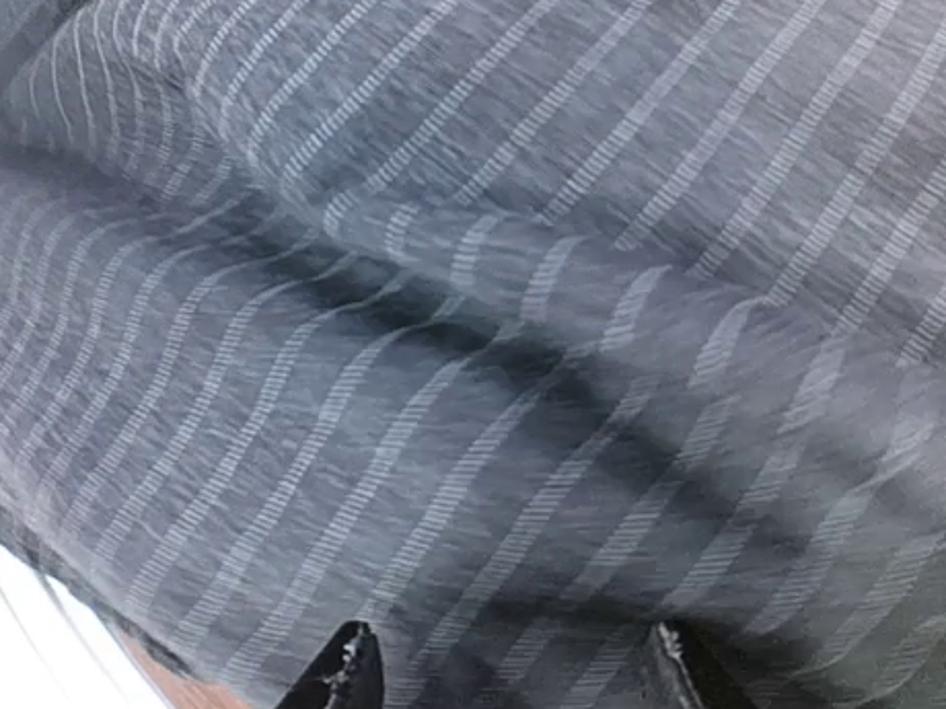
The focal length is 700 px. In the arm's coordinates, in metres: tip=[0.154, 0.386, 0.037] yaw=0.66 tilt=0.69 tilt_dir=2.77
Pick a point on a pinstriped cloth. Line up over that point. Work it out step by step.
Pinstriped cloth: at (506, 231)
Going straight down, the gripper lands at: (538, 639)
Offset right in the image ≈ -0.006 m
Offset up in the image ≈ 0.068 m
Image right, in the arm's axes = (cos(yaw), sin(yaw)) = (cos(0.66), sin(0.66)) = (0.790, 0.613)
Image up, in the arm's axes = (-sin(yaw), cos(yaw)) = (-0.613, 0.790)
Move = offset right * image right + offset up * image up = -0.006 * (0.790, 0.613) + 0.068 * (-0.613, 0.790) = (-0.046, 0.050) m
Target = tip + move = (0.154, 0.386) + (-0.046, 0.050) = (0.108, 0.436) m
Distance to move = sqrt((-0.046)^2 + 0.050^2) = 0.068 m
Lined up before the move (within 0.02 m)? 0.068 >= 0.02, so no
